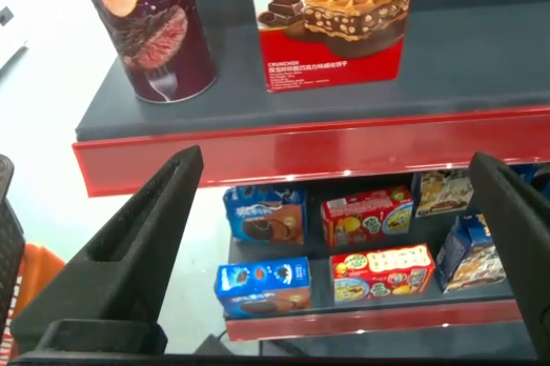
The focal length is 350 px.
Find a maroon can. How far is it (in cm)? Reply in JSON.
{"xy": [147, 14], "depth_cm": 20.6}
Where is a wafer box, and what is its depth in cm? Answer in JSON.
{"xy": [332, 28], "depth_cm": 22.0}
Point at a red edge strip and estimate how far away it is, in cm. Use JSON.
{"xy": [316, 150], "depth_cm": 24.0}
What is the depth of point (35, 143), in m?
1.631
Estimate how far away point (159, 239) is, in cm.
9.3
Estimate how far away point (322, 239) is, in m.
0.623
